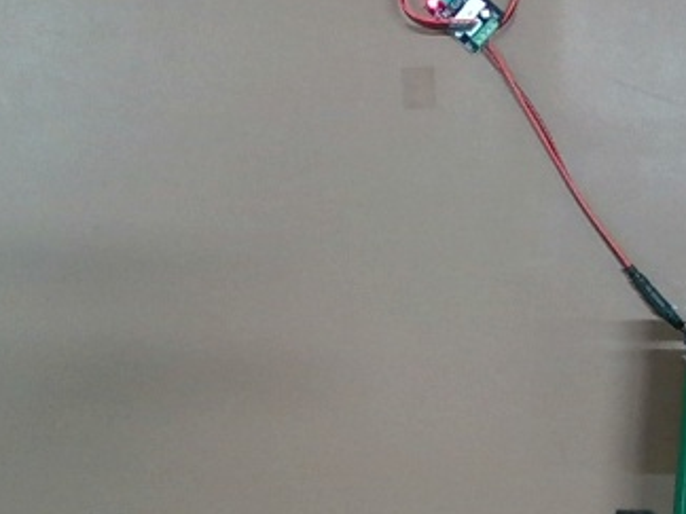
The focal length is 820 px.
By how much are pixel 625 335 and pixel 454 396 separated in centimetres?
13.5

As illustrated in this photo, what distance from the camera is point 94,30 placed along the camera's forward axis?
0.595 meters

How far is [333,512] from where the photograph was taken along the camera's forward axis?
0.631 metres

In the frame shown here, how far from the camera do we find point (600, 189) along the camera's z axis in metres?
0.580

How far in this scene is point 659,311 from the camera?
58.5 cm

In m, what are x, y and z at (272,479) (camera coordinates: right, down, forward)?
(-0.051, 0.166, 0.631)

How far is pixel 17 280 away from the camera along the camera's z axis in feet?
2.049

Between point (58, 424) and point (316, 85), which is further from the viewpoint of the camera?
point (58, 424)

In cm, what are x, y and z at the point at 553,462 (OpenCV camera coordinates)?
(15.9, 15.5, 61.1)

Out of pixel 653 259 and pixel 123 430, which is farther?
pixel 123 430

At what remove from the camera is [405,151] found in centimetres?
58.8

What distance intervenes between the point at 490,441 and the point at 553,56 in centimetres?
28.8

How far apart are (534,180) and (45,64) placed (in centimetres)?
35.9

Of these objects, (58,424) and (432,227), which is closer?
(432,227)

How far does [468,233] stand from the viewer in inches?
23.34

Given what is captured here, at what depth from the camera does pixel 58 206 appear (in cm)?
61.5

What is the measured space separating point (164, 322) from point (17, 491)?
172 mm

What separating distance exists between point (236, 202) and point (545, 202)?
22.4cm

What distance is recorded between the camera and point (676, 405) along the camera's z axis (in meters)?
0.598

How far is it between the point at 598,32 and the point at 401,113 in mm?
152

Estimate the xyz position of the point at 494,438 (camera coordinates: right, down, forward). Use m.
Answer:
(0.114, 0.136, 0.613)
